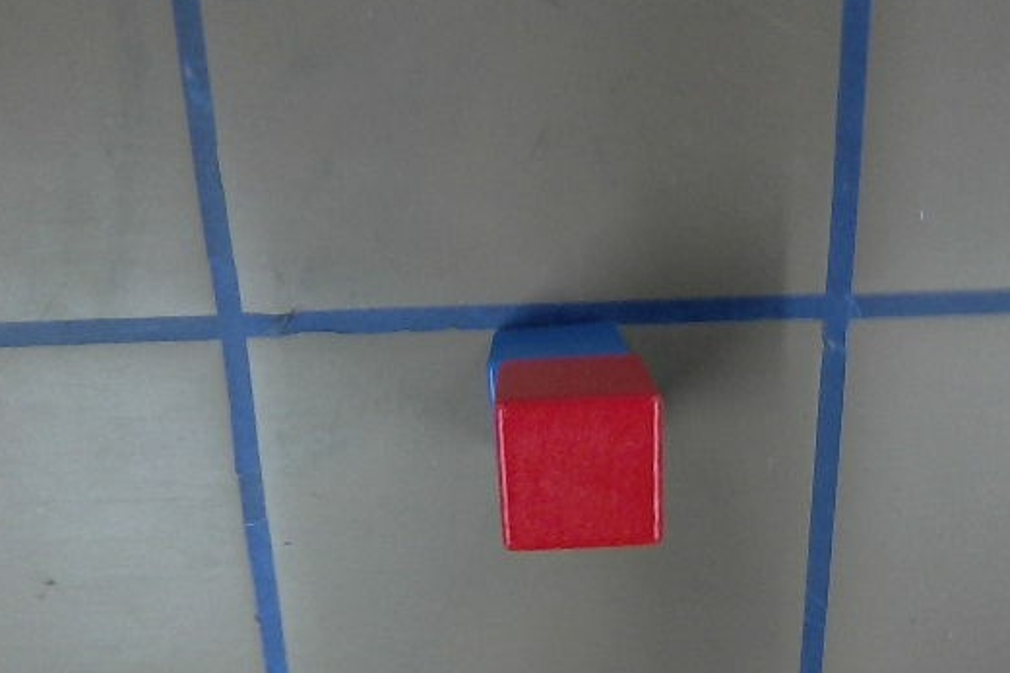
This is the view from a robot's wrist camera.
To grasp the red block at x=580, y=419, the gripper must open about 5 cm.
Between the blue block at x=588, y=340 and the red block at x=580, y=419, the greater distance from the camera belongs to the blue block.
